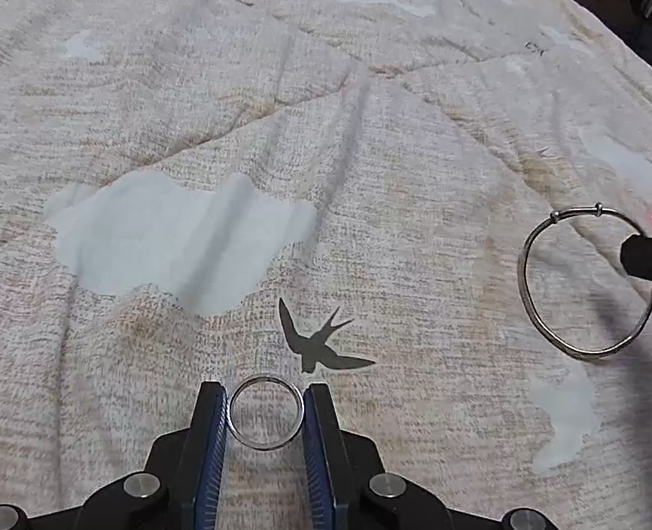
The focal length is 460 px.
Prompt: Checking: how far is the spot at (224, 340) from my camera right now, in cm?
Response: Around 14.3 centimeters.

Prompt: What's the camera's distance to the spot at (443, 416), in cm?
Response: Around 15.0 centimeters.

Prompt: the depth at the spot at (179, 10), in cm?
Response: Around 27.3 centimeters.

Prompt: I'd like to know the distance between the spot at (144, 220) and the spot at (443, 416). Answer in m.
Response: Around 0.128 meters.

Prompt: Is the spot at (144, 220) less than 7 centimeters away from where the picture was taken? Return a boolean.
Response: False

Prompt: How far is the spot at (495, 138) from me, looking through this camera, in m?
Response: Around 0.270 meters.

